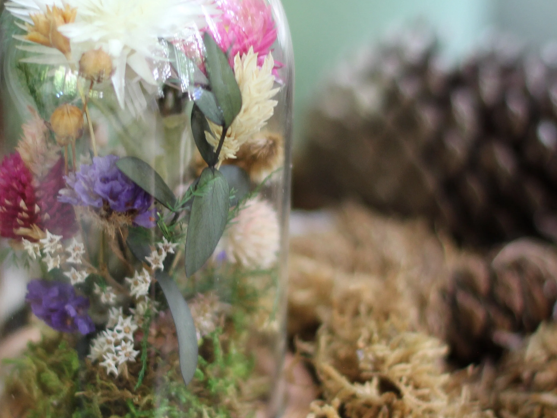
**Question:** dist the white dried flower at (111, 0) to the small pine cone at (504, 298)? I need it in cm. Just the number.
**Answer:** 14.7

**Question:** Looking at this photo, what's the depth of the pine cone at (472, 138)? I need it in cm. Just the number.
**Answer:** 41.6

